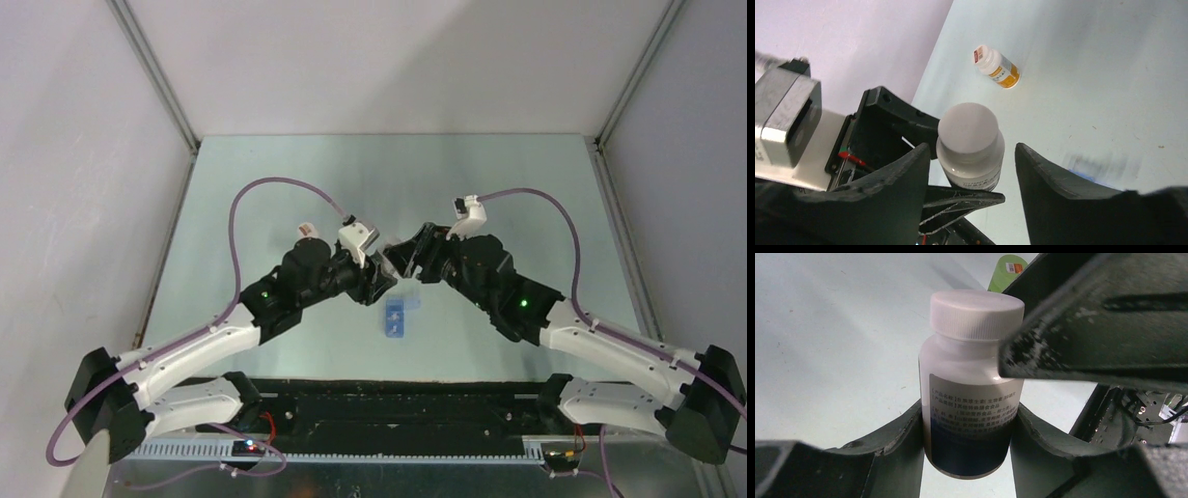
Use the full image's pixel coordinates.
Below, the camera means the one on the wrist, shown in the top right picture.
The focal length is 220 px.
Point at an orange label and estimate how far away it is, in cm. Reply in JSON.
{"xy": [1008, 78], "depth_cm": 42.8}
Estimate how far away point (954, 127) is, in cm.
14.1
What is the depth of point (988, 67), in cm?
39.5
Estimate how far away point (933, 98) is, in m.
0.635
